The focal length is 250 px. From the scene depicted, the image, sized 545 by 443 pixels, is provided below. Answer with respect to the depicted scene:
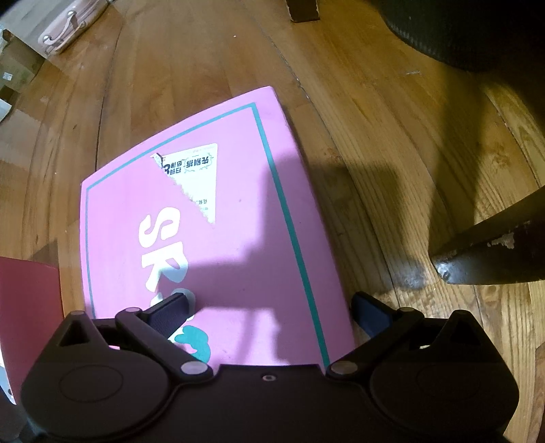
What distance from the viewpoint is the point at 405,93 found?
183 millimetres

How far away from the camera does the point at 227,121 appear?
0.146m

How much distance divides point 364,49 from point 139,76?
30.9 cm

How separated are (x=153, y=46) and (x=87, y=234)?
340mm

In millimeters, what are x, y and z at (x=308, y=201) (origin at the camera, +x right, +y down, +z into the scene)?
(20, -18, 126)

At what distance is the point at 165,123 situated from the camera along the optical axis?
24.3 centimetres

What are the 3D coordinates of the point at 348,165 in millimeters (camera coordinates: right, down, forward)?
(62, -56, 184)

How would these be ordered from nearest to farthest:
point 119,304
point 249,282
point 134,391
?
point 134,391 → point 249,282 → point 119,304

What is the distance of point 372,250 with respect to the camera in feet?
0.555

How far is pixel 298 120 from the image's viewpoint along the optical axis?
0.663ft

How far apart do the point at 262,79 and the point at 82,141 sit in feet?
0.947

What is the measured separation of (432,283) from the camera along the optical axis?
15.4cm

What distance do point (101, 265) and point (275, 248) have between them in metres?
0.133

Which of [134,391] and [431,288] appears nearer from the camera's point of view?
[134,391]

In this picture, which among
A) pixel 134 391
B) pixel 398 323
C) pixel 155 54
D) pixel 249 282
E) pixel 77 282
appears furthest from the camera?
pixel 155 54

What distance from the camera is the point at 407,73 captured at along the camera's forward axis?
0.608 feet

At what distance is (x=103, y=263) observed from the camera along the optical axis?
0.159m

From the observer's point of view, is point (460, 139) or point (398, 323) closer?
point (398, 323)

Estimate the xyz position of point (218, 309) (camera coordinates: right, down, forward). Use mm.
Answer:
(-27, 38, 129)

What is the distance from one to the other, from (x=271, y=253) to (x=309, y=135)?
0.120m

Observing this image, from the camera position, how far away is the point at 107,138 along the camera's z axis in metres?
0.270

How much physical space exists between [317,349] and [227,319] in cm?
4.8

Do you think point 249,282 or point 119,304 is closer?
point 249,282
